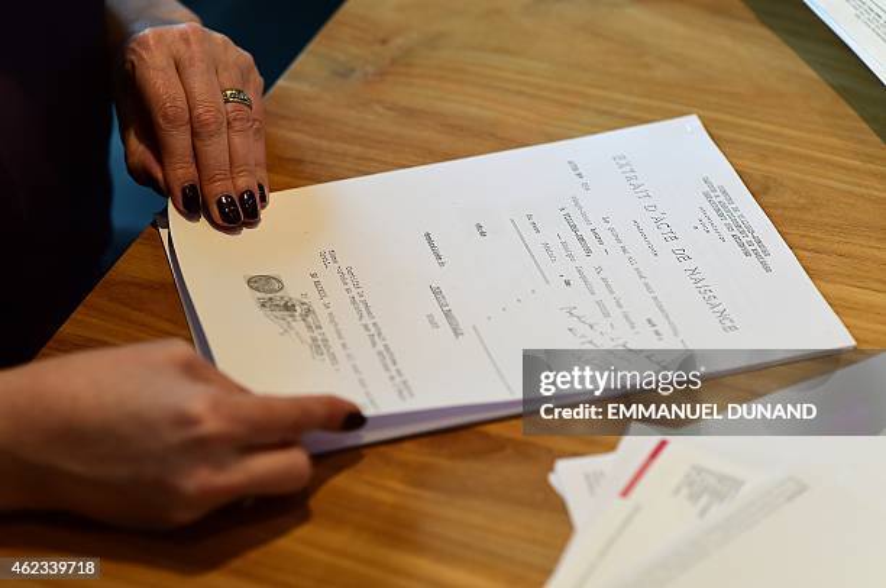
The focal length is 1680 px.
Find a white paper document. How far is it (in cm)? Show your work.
Location: (497, 273)
Opposite edges: (190, 313), (781, 244)
Size in the image = sqrt((781 - 190)^2 + (313 - 244)^2) = 595 px
Actual size: about 28.8 cm
Distance = focal length * actual size / size in the image = 1680 * 28.8 / 595 = 81.3 cm
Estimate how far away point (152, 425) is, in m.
0.703
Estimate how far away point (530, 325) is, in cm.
78.5
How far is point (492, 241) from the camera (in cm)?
83.2
